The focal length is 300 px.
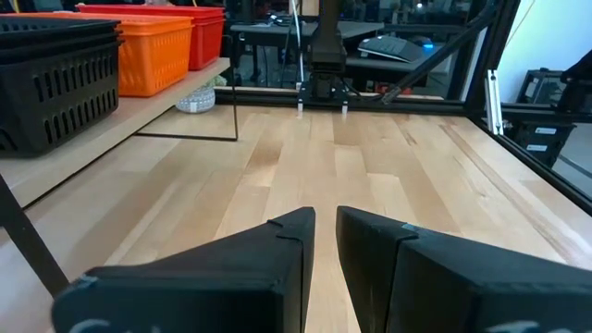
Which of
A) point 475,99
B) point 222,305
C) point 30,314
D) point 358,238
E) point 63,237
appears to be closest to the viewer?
point 222,305

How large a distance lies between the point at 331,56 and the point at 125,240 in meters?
0.550

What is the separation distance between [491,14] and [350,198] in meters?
0.506

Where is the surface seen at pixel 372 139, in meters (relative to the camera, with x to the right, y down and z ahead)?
(0.159, -0.067, 0.652)

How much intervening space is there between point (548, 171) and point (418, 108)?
1.199 ft

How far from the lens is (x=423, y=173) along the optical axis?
51.4 centimetres

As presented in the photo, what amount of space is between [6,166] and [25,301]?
147mm

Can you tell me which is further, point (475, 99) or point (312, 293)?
point (475, 99)

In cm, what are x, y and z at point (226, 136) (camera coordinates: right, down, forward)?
(-15.9, -7.3, 65.2)

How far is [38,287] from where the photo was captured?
0.281m

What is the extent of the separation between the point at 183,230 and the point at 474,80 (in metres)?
0.755

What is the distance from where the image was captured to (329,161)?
54.8 cm

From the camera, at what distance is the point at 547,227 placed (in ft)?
1.268

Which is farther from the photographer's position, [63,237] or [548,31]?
[548,31]

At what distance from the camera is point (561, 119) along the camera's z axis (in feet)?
2.099

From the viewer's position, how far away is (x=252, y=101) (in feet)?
2.857

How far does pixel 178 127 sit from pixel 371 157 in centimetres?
44.5

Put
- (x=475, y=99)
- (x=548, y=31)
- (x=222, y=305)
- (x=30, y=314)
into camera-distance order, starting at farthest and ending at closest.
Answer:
(x=548, y=31), (x=475, y=99), (x=30, y=314), (x=222, y=305)

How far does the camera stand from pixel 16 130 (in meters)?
0.196

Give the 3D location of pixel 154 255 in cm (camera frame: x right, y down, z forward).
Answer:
(-15.8, 9.4, 32.6)

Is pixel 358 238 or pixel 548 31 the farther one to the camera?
pixel 548 31

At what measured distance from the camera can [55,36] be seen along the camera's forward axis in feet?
0.681

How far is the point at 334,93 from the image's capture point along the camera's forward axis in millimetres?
848
